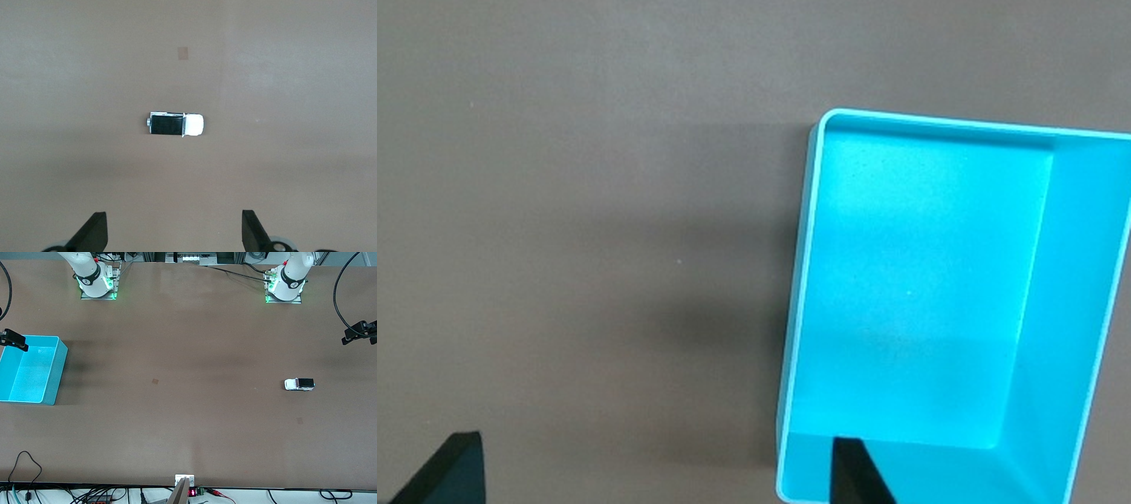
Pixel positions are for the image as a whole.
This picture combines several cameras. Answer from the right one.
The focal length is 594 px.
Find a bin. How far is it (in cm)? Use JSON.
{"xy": [799, 281], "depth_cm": 46.2}
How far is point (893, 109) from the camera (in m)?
0.524
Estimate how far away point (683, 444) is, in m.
0.589
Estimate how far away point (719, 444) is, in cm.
58.7
